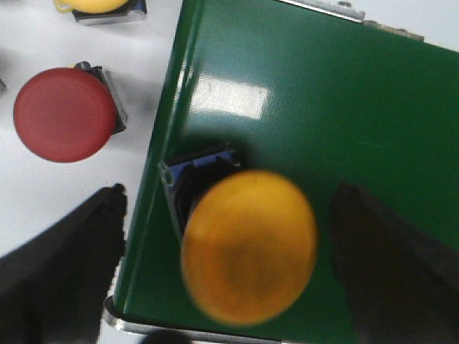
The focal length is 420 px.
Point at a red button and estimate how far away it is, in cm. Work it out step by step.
Location: (65, 109)
Edge pixels: (64, 68), (64, 161)
Span in the image = 161 - 68 = 93 px
Physical span ≈ 3.7 cm
Depth = focal length * physical span / span in the image = 420 * 3.7 / 93 = 16.7 cm
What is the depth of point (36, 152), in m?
0.169
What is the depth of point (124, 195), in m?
0.124
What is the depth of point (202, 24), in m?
0.180
